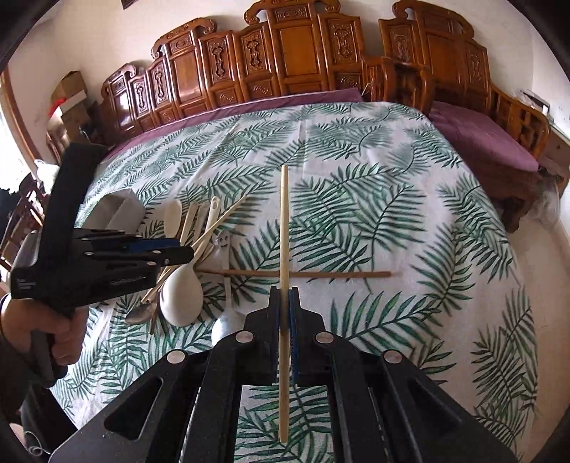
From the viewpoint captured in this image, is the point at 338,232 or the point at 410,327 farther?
the point at 338,232

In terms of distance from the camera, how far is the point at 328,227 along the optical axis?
0.241 m

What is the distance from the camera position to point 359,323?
170mm

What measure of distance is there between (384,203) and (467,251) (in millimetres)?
120

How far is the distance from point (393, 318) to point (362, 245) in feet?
0.271

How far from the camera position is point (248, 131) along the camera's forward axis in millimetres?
457

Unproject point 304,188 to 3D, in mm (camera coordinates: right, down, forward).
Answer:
(28, -69, 289)

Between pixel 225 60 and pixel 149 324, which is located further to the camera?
pixel 225 60

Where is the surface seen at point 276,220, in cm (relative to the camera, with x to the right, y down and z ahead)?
(-0.8, -2.4, 26.2)

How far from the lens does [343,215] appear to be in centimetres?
24.8

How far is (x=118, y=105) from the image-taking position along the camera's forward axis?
3.747ft

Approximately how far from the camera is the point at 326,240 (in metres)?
0.230

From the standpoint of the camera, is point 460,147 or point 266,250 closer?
point 266,250

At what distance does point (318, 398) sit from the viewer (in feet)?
0.449

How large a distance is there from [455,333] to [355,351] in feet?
0.499

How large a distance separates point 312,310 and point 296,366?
0.121 m

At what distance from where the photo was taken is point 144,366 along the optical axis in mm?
168

